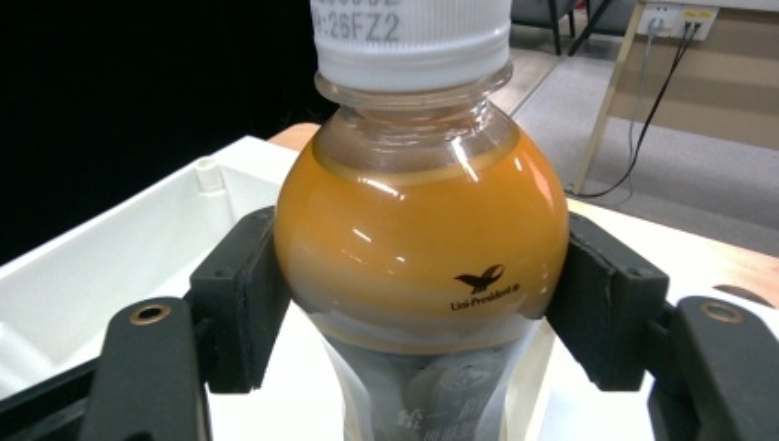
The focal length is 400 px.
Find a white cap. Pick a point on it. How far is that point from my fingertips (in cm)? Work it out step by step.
Where the fingertips would meet: pixel (420, 243), depth ≈ 11.2 cm
White cap: pixel (395, 45), depth ≈ 5.9 cm
Ahead = object depth - fingertip depth = 5.9 - 11.2 = -5.3 cm
Right of the fingertips ≈ -0.8 cm
Down from the fingertips ≈ -3.3 cm
Total distance = √(ahead² + right² + down²) = √((-5.3)² + (-0.8)² + (-3.3)²) = 6.3 cm
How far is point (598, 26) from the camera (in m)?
2.689
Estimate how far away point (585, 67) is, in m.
2.664
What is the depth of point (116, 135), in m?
0.967
